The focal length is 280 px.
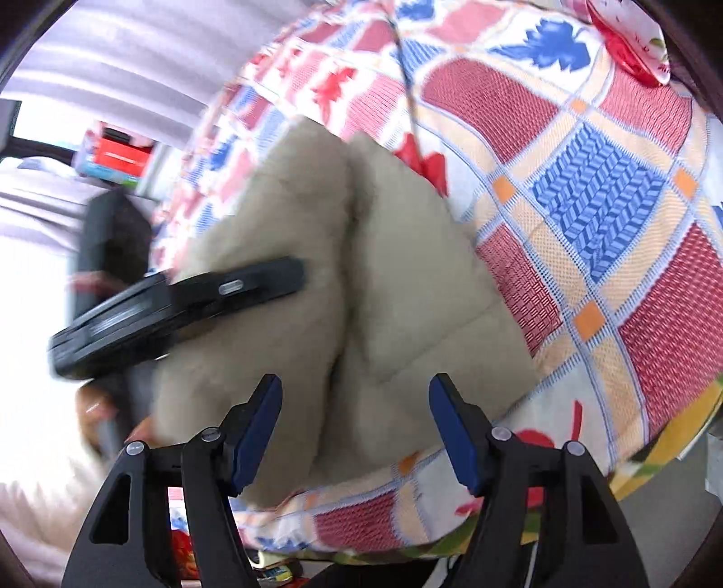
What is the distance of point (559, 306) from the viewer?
0.135 metres

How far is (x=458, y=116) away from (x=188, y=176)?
91.5 cm

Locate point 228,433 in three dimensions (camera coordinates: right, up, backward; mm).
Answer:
(-39, -38, -74)

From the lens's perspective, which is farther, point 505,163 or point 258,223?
point 505,163

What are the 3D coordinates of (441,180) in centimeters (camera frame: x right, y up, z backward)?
(7.3, 10.7, -20.6)

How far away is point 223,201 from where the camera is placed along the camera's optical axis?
0.578 m

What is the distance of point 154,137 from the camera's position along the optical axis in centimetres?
75.5

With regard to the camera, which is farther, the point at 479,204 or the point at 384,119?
the point at 384,119

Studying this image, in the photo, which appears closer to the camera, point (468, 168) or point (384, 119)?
point (468, 168)

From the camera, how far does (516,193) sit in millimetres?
167

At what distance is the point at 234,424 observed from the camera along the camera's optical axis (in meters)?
0.079

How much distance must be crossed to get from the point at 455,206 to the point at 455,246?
62mm

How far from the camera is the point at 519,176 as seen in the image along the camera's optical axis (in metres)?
0.166

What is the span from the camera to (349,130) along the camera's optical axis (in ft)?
1.018

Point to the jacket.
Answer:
(361,280)

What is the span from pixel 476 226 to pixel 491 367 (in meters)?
0.107

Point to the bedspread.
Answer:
(587, 203)

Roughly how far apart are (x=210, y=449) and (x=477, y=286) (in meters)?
0.148

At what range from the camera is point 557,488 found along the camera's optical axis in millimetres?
51
